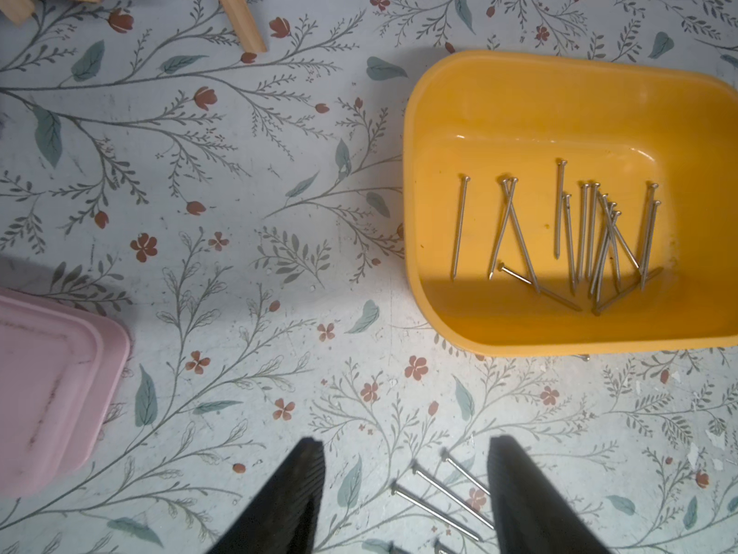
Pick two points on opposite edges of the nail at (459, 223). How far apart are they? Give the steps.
Real span: about 7.3 cm
Opposite edges: (452, 279), (466, 176)
Apparent span = sqrt((466 - 452)^2 + (279 - 176)^2) = 104 px
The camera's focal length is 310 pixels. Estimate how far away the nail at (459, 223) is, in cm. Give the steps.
Depth = focal length * real span / apparent span = 310 * 7.3 / 104 = 21.8 cm
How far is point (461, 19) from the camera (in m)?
0.255
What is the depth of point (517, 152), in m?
0.245
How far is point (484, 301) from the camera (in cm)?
23.1
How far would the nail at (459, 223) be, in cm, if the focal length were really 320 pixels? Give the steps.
Depth = focal length * real span / apparent span = 320 * 7.3 / 104 = 22.5 cm
